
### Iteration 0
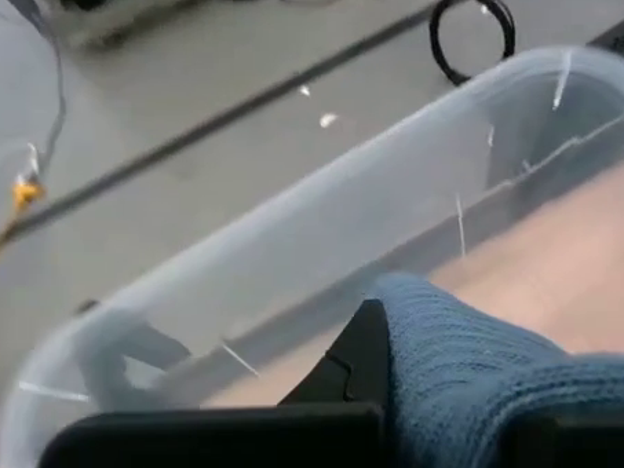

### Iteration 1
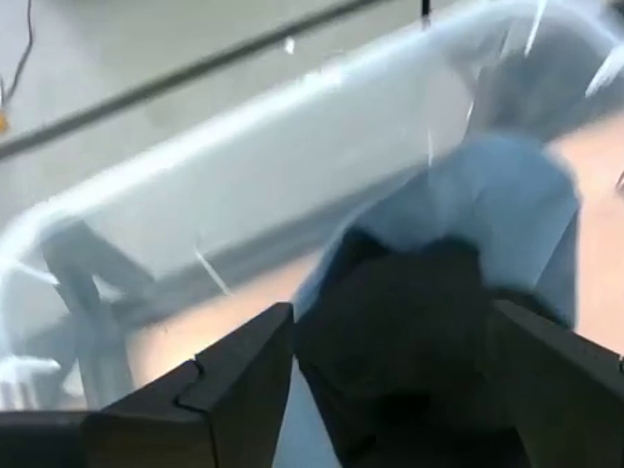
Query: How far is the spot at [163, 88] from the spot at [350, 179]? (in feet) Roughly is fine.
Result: Roughly 5 feet.
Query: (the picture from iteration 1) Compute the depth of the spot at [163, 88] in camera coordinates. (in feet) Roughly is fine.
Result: About 5 feet.
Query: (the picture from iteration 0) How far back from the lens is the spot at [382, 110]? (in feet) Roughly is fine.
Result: Depth: 5 feet.
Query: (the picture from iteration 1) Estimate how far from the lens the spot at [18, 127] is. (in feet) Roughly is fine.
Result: 5 feet from the camera.
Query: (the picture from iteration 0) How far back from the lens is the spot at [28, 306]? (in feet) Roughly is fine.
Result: 5 feet.
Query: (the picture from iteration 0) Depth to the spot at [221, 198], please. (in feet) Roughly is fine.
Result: Looks like 5 feet.
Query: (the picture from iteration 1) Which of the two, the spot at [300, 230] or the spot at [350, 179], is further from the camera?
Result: The spot at [300, 230] is the farther one.
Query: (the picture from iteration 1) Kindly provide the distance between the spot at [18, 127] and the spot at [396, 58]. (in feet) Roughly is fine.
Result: That's roughly 6 feet.
